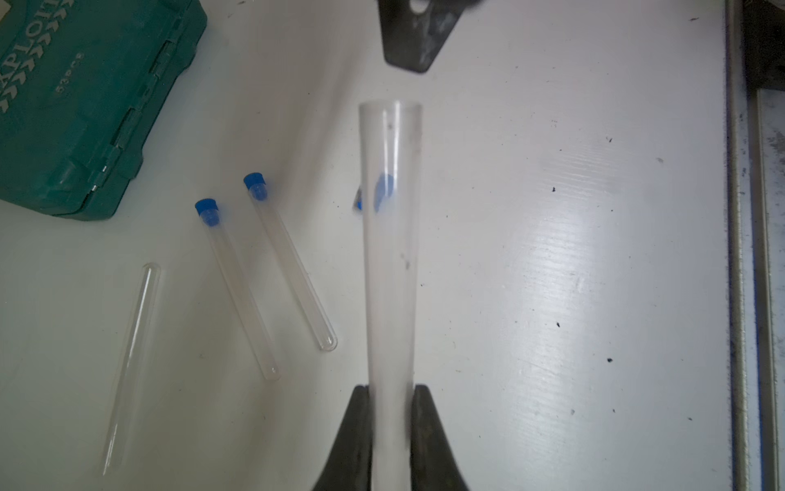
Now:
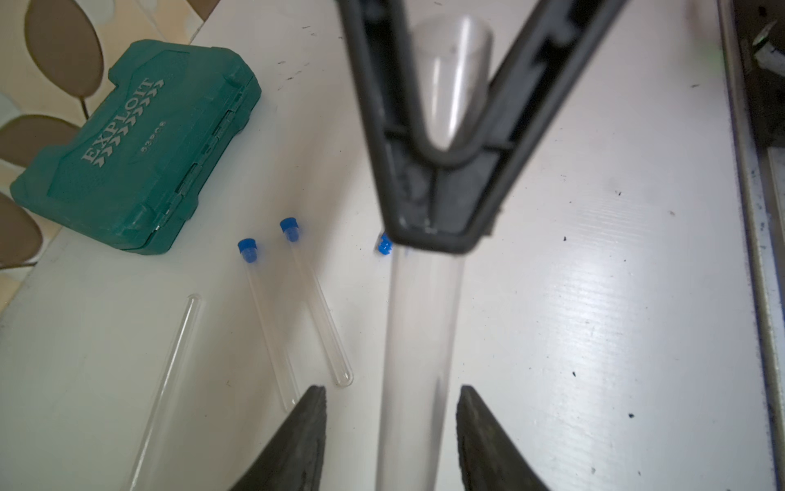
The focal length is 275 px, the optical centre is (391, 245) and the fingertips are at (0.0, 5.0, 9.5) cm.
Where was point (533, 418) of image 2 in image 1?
[518, 368]
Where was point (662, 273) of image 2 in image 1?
[646, 222]
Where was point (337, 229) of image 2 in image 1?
[310, 185]
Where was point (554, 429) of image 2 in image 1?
[537, 377]
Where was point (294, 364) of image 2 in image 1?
[272, 333]
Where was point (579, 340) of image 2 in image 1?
[564, 292]
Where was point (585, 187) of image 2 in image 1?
[576, 134]
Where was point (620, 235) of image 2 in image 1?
[609, 184]
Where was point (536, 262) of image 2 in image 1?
[523, 215]
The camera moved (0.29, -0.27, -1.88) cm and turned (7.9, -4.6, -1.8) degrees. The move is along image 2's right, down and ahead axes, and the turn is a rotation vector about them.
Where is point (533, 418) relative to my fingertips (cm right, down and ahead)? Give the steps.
Match in image 1: (518, 368)
Lens distortion: small
Without the rotation = (518, 368) rotated by (-7.9, 4.6, 1.8) degrees = (552, 429)
Shift in x = 552 - 533 = 19 px
Pixels from centre = 552 - 391 = 161 px
Depth = (focal length * move right - pixels from centre * move ahead) / shift = (275 * 0.29 - 161 * (-1.88)) / 19 = (79.75 - (-302.68)) / 19 = 382.43 / 19 = 20.1 cm
Right of the camera ~ 10.4 cm
Down from the camera ~ 11.9 cm
From the fingertips = (right, down, depth) - fingertips = (10.4, 11.9, 20.1) - (0.0, 5.0, 9.5) = (10.4, 6.9, 10.6) cm
Is that point where the fingertips would close? no
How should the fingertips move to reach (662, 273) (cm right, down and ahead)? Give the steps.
Match in image 1: (646, 222)
Lens distortion: small
Without the rotation = (646, 222) rotated by (-7.9, 4.6, 1.8) degrees = (690, 269)
Shift in x = 690 - 662 = 28 px
Pixels from centre = 690 - 391 = 299 px
Depth = (focal length * move right - pixels from centre * move ahead) / shift = (275 * 0.29 - 299 * (-1.88)) / 28 = (79.75 - (-562.12)) / 28 = 641.87 / 28 = 22.9 cm
Right of the camera ~ 22.7 cm
Down from the camera ~ 2.2 cm
From the fingertips = (right, down, depth) - fingertips = (22.7, 2.2, 22.9) - (0.0, 5.0, 9.5) = (22.7, -2.8, 13.4) cm
Is that point where the fingertips would close? no
